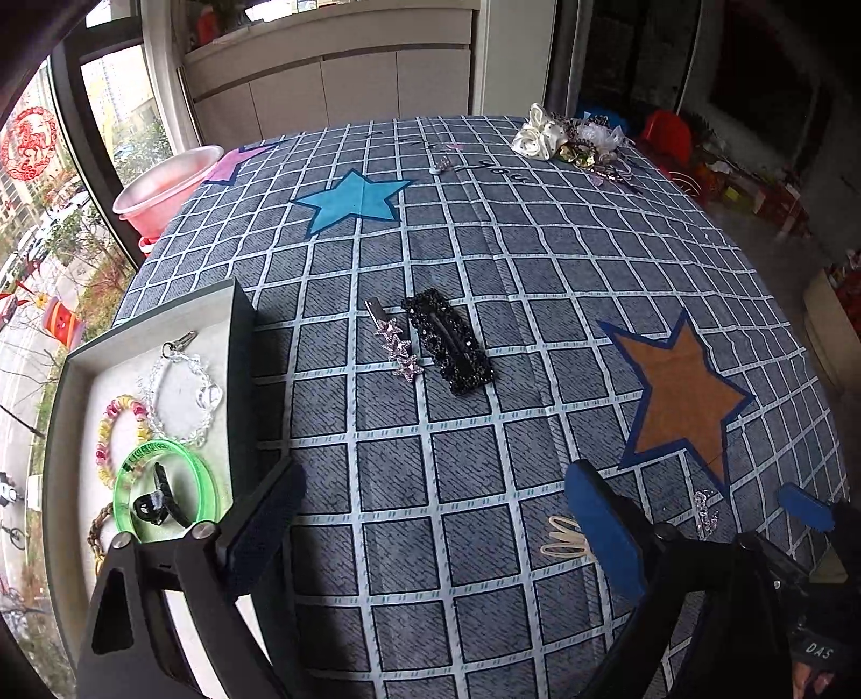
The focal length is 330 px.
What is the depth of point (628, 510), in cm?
7.3
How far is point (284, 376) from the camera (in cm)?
18.9
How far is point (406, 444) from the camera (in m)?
0.168
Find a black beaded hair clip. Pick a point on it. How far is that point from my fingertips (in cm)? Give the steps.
Where the fingertips would meet: at (434, 454), depth ≈ 13.1 cm
Black beaded hair clip: at (450, 341), depth ≈ 19.4 cm
Ahead = object depth − fingertip depth = 19.4 − 13.1 = 6.3 cm
Right of the fingertips ≈ 0.9 cm
Down from the fingertips ≈ -5.0 cm
Total distance = √(ahead² + right² + down²) = √(6.3² + 0.9² + (-5.0)²) = 8.1 cm
